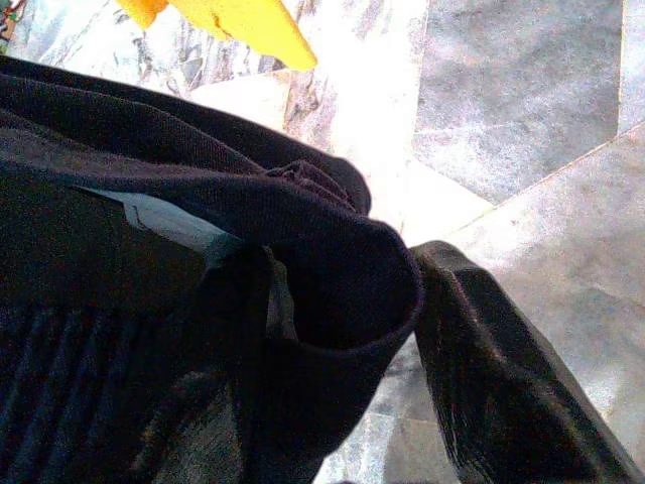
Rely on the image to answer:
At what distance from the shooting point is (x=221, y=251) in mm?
86

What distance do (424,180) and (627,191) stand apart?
29.0cm

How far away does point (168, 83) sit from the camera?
1.169 metres

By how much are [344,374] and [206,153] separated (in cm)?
5.6

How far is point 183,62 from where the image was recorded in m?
1.153

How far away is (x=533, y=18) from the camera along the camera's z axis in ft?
2.253

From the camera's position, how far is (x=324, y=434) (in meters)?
0.086

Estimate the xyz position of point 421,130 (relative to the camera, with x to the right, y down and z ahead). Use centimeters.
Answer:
(17.7, -19.4, 73.8)

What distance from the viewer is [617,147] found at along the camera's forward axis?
1.934 feet

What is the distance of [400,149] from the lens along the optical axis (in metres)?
0.750

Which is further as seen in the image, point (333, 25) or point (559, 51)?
point (333, 25)

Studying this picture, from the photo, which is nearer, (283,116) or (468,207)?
(468,207)

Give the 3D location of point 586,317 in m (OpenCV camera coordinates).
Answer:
(0.365, 0.111, 0.566)

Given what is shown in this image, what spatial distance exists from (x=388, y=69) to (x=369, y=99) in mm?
69

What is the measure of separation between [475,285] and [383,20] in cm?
89.5

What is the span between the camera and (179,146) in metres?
0.091

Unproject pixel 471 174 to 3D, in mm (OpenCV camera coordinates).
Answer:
(245, -105, 679)

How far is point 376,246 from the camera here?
0.071 meters

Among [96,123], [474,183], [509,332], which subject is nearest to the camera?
[509,332]

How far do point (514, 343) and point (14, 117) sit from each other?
4.00 inches

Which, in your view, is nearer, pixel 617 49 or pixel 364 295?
pixel 364 295

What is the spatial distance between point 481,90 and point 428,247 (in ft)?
2.337

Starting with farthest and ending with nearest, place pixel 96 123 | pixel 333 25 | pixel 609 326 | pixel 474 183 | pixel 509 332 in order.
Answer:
pixel 333 25 > pixel 474 183 > pixel 609 326 > pixel 96 123 > pixel 509 332
